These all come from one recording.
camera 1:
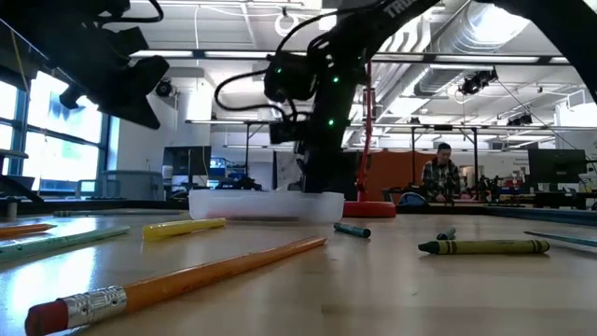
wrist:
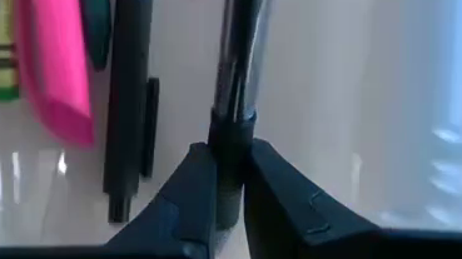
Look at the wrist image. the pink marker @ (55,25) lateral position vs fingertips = 4.2 centimeters to the left
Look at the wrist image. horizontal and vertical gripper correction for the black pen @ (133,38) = 2.4 centimeters to the left and 3.1 centimeters up
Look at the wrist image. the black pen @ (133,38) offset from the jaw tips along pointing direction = 0.8 centimeters
